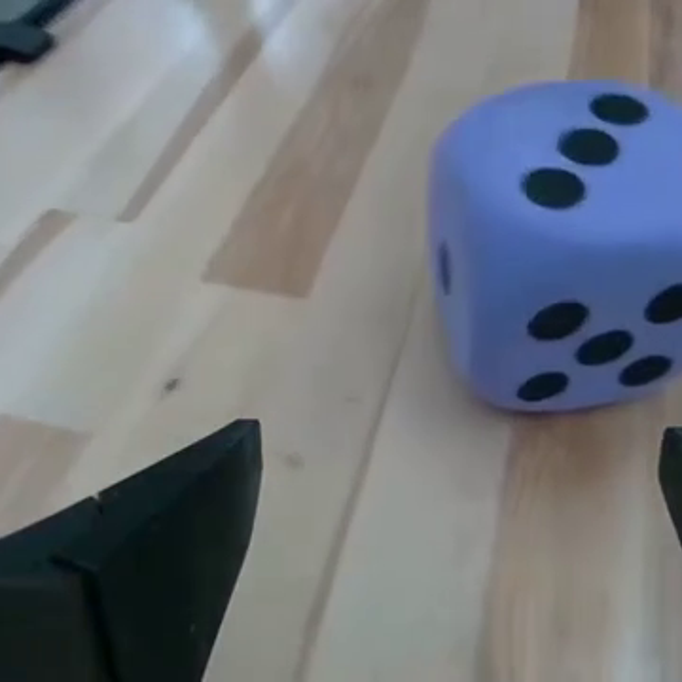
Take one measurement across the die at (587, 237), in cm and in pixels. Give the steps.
Real size ≈ 10.2 cm
Edge pixels: (562, 81), (615, 401)
Size in the image = √((615 - 562)² + (401 - 81)²) = 324 px
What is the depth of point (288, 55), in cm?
35.5
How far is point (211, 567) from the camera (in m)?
0.086
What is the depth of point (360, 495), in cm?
19.5
